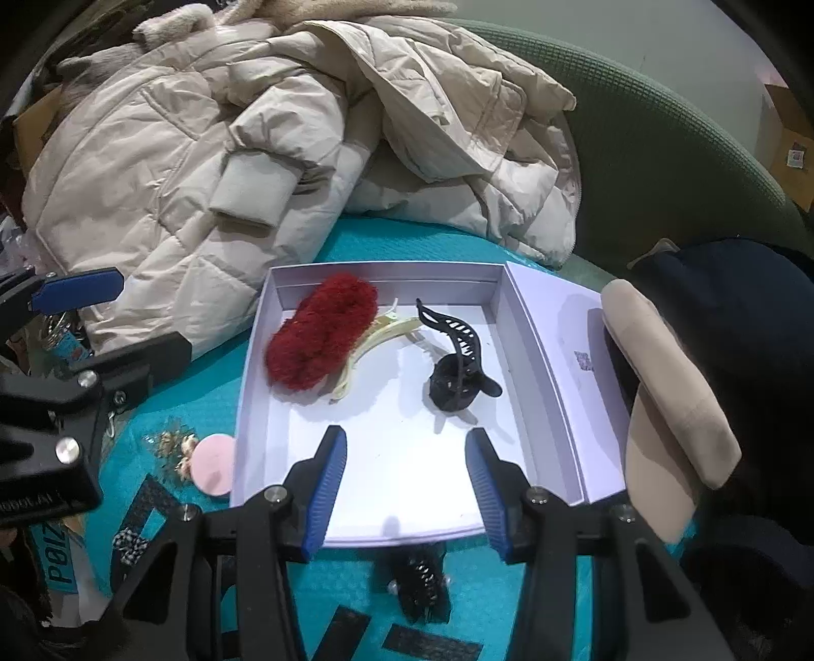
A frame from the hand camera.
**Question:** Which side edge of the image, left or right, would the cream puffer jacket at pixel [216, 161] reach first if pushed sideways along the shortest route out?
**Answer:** Left.

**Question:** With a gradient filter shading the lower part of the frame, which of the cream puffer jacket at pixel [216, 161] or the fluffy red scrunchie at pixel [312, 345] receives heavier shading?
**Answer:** The fluffy red scrunchie.

